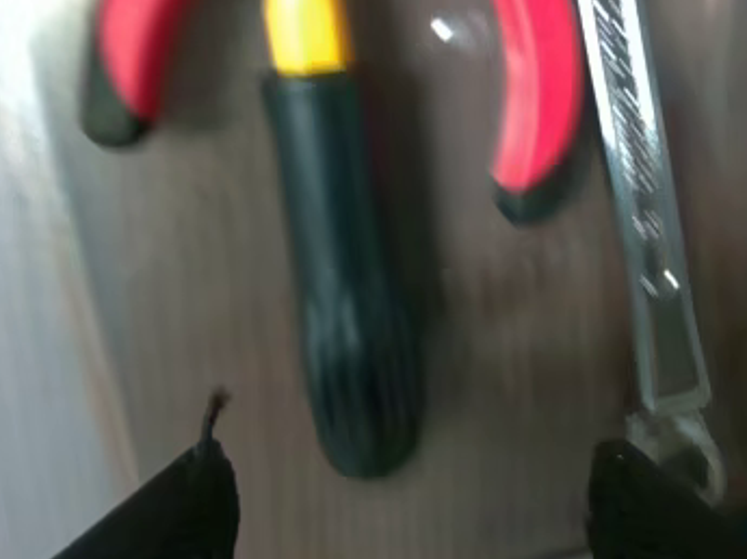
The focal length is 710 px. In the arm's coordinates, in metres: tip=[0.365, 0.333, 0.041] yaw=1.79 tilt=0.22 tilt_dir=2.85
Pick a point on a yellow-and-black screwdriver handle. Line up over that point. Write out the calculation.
Yellow-and-black screwdriver handle: pixel (356, 319)
Where the gripper would land: (390, 390)
Gap right in the picture ~ -0.006 m
Gap up in the picture ~ 0.015 m
Picture right, in the arm's axes = (cos(yaw), sin(yaw)) = (cos(1.79), sin(1.79)) = (-0.217, 0.976)
Picture up, in the arm's axes = (-sin(yaw), cos(yaw)) = (-0.976, -0.217)
Move = gap right * picture right + gap up * picture up = -0.006 * (-0.217, 0.976) + 0.015 * (-0.976, -0.217) = (-0.013, -0.009) m
Goal = tip + move = (0.365, 0.333) + (-0.013, -0.009) = (0.352, 0.324) m
Distance to move = sqrt((-0.013)**2 + (-0.009)**2) = 0.016 m
Lined up to begin with (within 0.02 m)? 0.016 < 0.02, so yes
